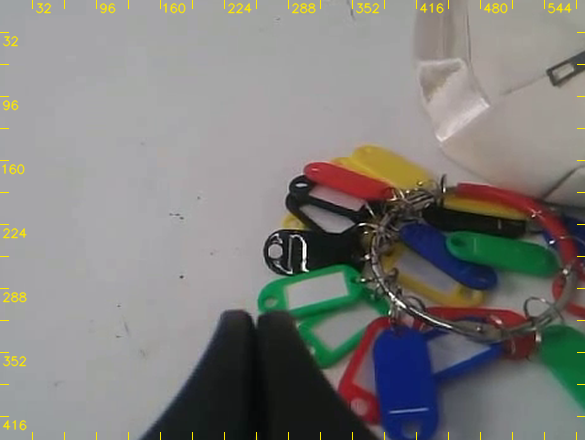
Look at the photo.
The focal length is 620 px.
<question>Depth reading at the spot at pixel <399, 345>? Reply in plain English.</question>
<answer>250 mm or so.</answer>
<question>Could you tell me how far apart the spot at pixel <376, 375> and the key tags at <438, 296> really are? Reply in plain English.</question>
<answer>My estimate is 54 mm.</answer>
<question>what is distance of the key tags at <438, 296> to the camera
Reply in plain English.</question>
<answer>Maybe 278 mm.</answer>
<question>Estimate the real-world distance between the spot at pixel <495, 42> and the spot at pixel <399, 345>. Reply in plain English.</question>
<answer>Roughly 167 mm in a straight line.</answer>
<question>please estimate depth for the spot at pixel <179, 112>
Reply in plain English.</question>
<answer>Roughly 385 mm.</answer>
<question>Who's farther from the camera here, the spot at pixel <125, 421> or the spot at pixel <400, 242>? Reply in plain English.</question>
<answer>The spot at pixel <400, 242> is the more distant one.</answer>
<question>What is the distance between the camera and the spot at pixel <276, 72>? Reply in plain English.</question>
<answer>About 409 mm.</answer>
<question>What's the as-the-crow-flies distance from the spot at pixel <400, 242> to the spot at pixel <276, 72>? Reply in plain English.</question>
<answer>Best guess: 170 mm.</answer>
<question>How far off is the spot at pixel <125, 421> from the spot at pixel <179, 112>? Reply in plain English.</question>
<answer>It comes to 202 mm.</answer>
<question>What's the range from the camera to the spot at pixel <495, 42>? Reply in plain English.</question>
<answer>The depth is 321 mm.</answer>
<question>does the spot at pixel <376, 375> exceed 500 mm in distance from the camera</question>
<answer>no</answer>
